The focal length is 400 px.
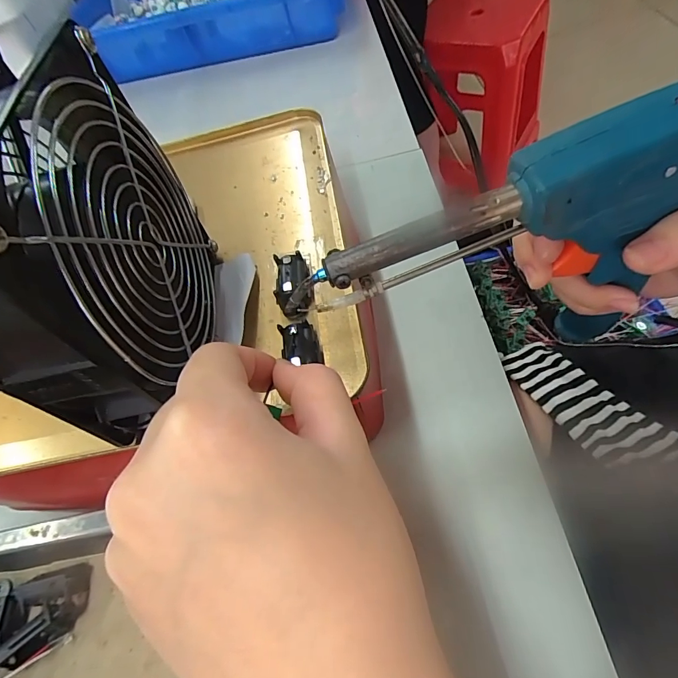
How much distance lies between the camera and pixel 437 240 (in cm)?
16.2

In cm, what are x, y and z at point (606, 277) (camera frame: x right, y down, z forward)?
(13.6, -3.1, 20.5)

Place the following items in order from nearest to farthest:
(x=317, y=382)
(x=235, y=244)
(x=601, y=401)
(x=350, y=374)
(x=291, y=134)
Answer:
(x=317, y=382), (x=350, y=374), (x=235, y=244), (x=291, y=134), (x=601, y=401)

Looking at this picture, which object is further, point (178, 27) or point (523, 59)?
point (523, 59)

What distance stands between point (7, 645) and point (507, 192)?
0.306m

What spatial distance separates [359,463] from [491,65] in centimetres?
133.3

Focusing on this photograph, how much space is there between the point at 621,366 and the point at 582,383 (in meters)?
0.035

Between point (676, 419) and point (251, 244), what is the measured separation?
12.96 inches

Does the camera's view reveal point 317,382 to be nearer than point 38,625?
Yes

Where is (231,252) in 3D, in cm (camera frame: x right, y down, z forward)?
(-6.4, -5.2, 24.1)

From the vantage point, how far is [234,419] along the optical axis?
0.097m

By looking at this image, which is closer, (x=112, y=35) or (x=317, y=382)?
(x=317, y=382)

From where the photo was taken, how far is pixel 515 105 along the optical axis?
3.991ft

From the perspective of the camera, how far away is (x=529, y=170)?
5.85 inches

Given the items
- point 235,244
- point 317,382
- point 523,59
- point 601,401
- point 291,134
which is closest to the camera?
point 317,382

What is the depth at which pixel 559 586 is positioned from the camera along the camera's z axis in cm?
19.1

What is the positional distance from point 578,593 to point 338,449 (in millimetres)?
158

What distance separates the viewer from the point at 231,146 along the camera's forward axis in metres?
0.301

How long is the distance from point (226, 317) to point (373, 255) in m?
0.093

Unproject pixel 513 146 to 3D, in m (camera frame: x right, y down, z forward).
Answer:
(0.563, -0.622, 1.308)

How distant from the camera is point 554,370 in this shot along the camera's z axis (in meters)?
0.375

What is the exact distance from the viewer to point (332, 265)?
0.164 m

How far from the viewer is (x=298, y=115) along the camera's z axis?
296mm
